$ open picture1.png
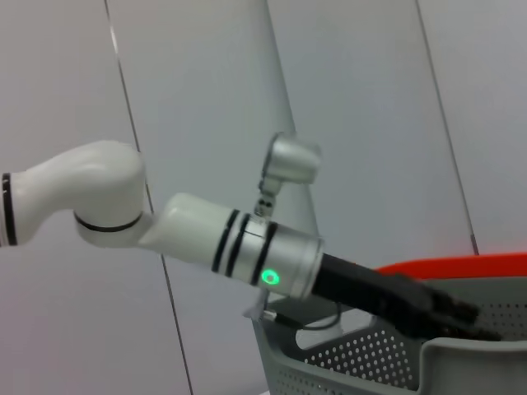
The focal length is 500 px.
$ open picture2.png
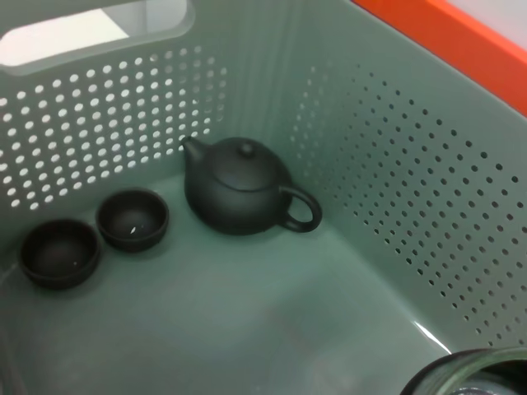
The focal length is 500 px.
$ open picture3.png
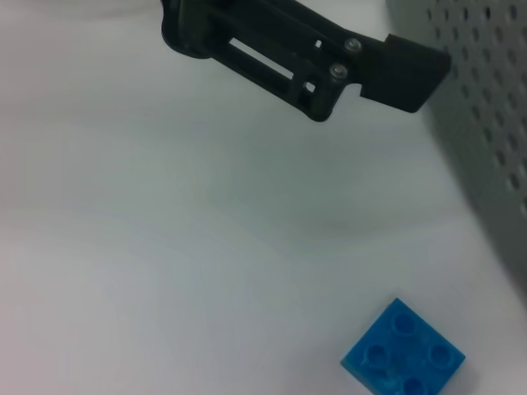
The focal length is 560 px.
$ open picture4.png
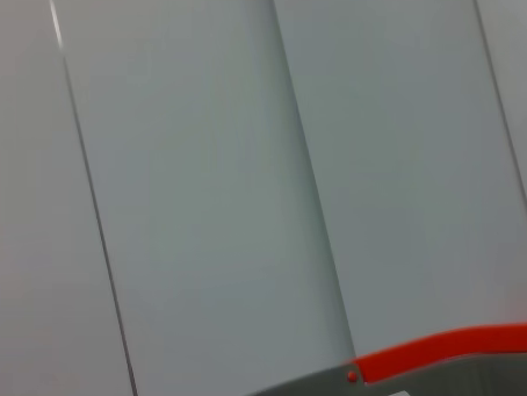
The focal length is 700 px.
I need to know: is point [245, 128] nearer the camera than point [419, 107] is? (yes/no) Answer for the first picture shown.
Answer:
no
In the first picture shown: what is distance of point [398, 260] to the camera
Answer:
around 69.9 cm
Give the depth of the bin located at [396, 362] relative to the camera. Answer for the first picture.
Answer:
around 60.9 cm
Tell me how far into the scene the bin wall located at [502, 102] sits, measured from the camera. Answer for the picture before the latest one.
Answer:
around 21.1 cm
